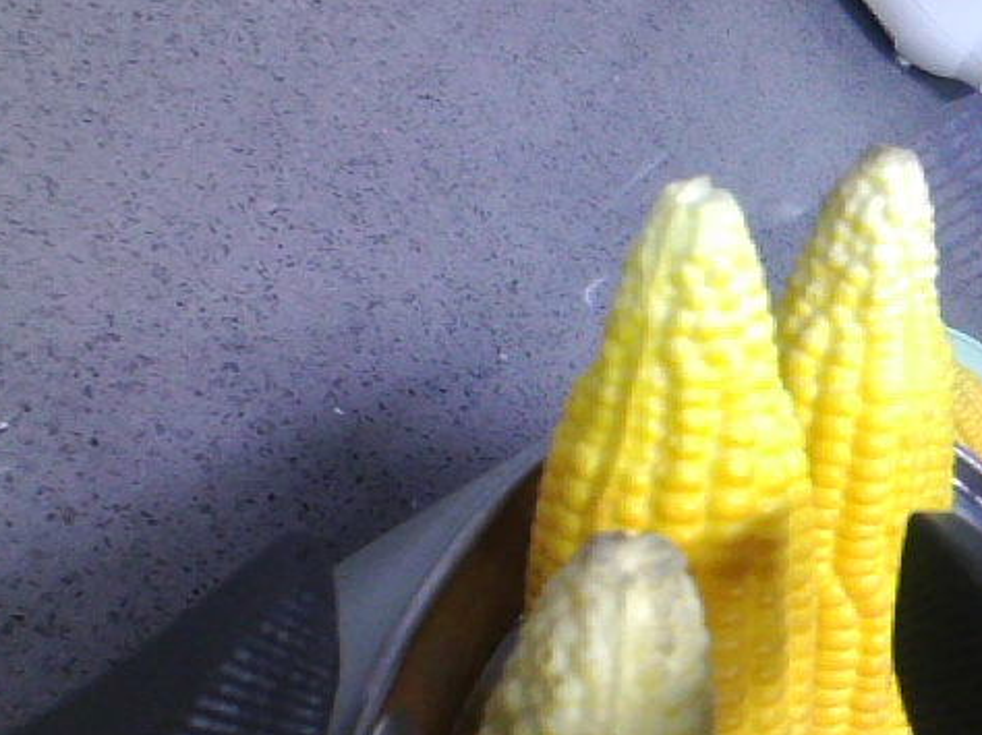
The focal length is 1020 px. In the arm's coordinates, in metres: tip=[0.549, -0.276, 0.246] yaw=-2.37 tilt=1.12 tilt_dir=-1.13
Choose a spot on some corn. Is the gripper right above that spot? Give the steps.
Corn: at (676, 444)
Going straight down, the gripper lands at: (618, 589)
Gap right in the image ≈ 0.008 m
Gap up in the image ≈ 0.021 m
Image right, in the arm's axes = (cos(yaw), sin(yaw)) = (cos(-2.37), sin(-2.37)) = (-0.717, -0.697)
Image up, in the arm's axes = (-sin(yaw), cos(yaw)) = (0.697, -0.717)
Move = gap right × image right + gap up × image up = 0.008 × (-0.717, -0.697) + 0.021 × (0.697, -0.717) = (0.009, -0.021) m
New position = tip + move = (0.549, -0.276) + (0.009, -0.021) = (0.558, -0.297) m
Length of the move = √(0.009² + (-0.021)²) = 0.023 m
Lined up (within 0.02 m)? 0.023 ≥ 0.02, so no
